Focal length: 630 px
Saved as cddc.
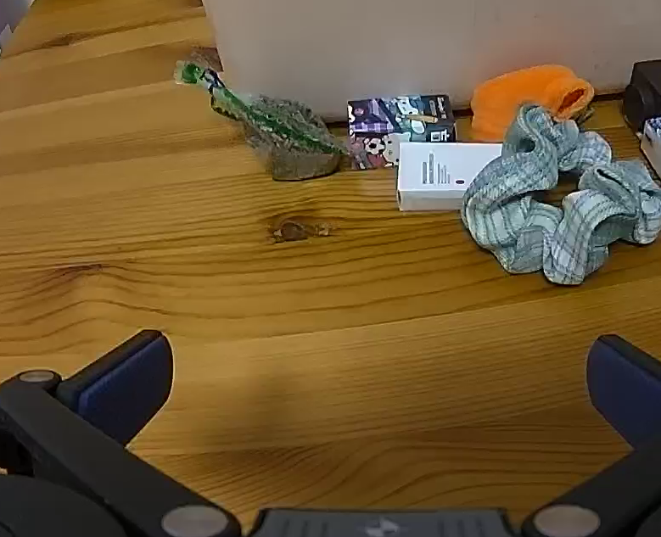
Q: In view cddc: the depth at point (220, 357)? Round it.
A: roughly 24 centimeters
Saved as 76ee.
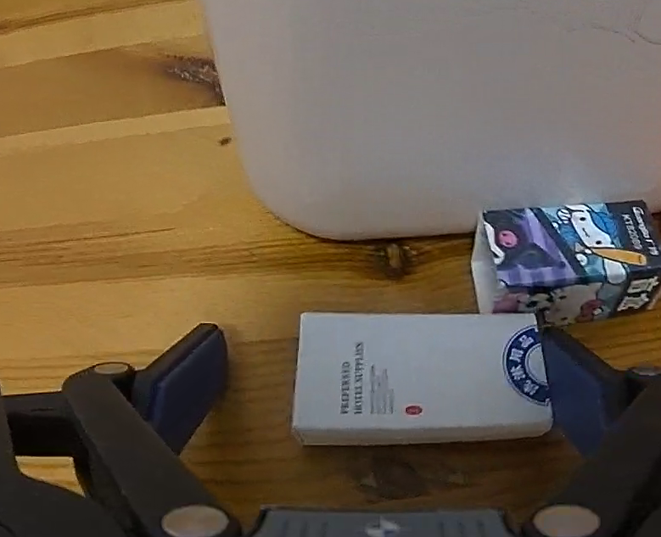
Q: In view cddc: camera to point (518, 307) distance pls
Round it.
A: roughly 24 centimeters
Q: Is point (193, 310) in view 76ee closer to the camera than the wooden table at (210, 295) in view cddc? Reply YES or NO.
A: YES
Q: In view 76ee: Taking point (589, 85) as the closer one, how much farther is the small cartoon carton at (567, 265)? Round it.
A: roughly 3 centimeters
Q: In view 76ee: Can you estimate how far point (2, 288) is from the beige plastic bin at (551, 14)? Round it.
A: roughly 17 centimeters
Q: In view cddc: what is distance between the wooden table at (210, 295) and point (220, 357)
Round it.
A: roughly 3 centimeters
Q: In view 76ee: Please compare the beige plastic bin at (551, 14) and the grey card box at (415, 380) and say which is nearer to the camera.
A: the beige plastic bin
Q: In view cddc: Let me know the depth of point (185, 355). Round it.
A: roughly 25 centimeters
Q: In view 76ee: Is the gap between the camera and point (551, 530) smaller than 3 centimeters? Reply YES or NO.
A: NO
